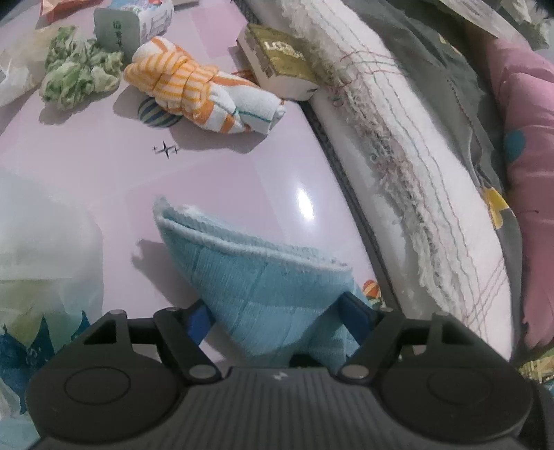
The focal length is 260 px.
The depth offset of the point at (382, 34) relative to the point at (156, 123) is 0.027 meters.
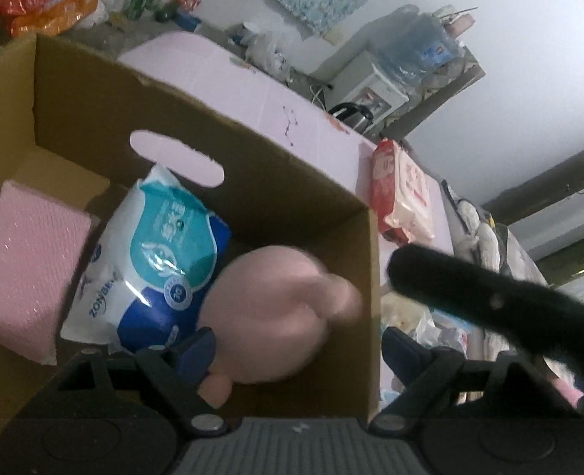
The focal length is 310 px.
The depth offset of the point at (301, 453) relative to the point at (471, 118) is -1.508 meters.
